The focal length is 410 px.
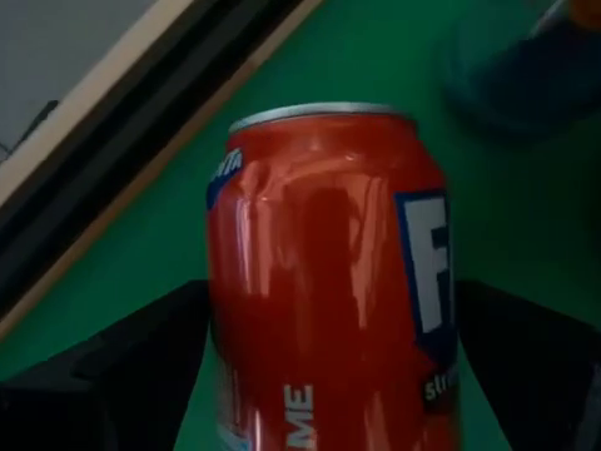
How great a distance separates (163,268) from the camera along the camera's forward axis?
0.146 meters

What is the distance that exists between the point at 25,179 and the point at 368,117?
0.118 metres

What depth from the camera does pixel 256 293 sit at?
0.078 m

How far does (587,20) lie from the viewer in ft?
0.257

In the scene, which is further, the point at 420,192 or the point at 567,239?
the point at 567,239

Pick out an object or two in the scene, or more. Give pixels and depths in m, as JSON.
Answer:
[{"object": "red soda can", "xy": [326, 276], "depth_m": 0.074}]

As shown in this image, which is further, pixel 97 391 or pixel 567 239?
pixel 567 239

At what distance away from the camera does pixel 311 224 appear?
0.074 meters

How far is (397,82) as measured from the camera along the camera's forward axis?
0.146 meters

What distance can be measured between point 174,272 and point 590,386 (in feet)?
0.405

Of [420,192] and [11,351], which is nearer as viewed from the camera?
[420,192]

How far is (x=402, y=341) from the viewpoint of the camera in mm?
76

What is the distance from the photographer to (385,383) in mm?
75

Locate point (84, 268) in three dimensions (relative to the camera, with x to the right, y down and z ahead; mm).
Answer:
(-80, 16, 147)

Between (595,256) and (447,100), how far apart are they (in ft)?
0.245

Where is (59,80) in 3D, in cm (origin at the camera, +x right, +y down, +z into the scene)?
(-60.7, -36.4, 100.1)

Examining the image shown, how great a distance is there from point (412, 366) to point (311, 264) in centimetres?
2.8

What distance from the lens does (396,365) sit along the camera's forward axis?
0.249 feet
